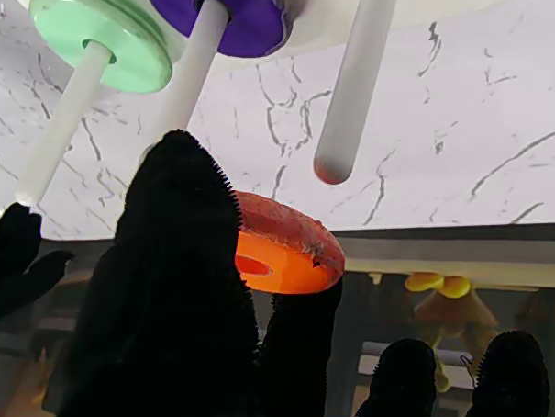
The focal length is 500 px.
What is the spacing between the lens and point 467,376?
584 mm

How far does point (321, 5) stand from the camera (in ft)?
0.63

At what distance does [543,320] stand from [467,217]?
0.872 feet

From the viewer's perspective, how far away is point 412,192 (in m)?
0.38

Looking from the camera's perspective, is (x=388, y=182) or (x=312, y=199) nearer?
(x=388, y=182)

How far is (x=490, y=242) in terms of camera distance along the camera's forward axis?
63.0 centimetres

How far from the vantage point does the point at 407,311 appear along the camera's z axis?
66.9cm

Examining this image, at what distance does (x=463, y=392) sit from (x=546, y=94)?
456 mm

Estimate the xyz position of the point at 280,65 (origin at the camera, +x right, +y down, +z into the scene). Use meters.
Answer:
(0.003, -0.079, 0.290)

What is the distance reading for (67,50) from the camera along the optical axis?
0.816ft

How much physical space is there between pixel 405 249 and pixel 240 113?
0.42m

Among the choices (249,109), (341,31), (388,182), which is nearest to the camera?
(341,31)

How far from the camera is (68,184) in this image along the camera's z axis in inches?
23.96

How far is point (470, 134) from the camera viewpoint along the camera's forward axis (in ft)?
0.95

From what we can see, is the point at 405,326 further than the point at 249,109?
Yes

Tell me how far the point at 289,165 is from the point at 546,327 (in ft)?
1.26

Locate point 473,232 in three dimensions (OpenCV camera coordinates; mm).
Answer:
(267, 33, 647)
